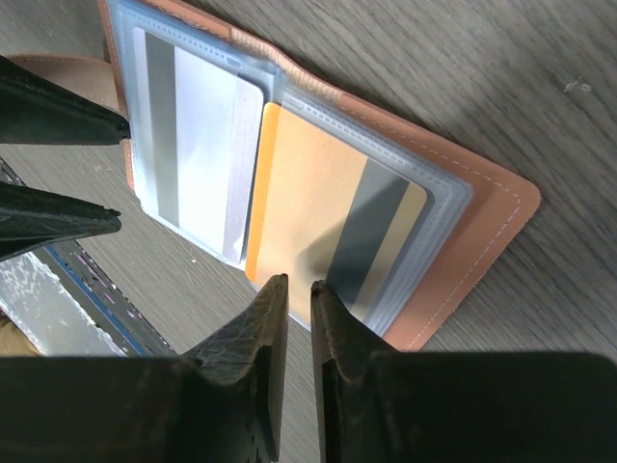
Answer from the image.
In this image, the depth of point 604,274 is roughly 103mm.
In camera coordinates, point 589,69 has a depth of 84mm.
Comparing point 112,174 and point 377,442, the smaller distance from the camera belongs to point 377,442.
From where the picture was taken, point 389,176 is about 111mm away.
